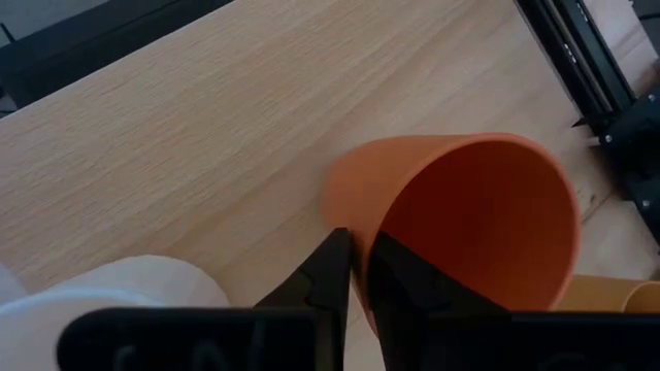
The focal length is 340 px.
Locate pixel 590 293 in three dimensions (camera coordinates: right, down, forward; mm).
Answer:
(264, 107, 339)

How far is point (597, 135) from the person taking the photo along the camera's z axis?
462 millimetres

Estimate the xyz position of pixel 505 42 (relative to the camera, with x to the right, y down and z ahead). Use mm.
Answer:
(129, -109, 247)

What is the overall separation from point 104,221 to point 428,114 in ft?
0.66

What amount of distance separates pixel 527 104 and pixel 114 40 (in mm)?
678

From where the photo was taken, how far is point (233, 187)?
186 millimetres

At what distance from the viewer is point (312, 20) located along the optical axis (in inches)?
8.04

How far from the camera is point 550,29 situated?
17.43 inches

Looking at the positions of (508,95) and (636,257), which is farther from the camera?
(636,257)

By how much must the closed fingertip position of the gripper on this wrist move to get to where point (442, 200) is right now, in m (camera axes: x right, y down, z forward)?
(0.039, -0.014, 0.039)

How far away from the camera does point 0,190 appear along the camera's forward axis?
15.6cm

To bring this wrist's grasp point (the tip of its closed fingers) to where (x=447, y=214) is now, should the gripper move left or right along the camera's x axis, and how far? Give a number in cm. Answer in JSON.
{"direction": "right", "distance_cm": 4.1}

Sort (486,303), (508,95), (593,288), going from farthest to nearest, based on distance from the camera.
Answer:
(593,288)
(508,95)
(486,303)

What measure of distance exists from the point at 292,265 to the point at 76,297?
0.12 m

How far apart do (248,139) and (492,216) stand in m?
0.13

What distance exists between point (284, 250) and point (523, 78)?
0.22m

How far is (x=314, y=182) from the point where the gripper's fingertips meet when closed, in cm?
9.6

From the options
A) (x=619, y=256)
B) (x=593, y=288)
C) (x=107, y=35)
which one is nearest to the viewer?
(x=593, y=288)

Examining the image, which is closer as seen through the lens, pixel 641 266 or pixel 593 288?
pixel 593 288

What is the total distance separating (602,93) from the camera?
0.46 meters

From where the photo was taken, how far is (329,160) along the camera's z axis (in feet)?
0.67

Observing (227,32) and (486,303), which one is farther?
(227,32)

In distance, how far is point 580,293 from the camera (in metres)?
0.35

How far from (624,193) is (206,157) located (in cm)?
58.0

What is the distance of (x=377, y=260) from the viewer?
0.09 m

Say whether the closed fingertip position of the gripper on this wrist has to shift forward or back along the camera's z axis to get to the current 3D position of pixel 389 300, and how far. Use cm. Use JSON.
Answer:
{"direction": "back", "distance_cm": 3.0}

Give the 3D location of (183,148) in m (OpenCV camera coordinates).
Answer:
(-0.081, -0.022, 0.179)
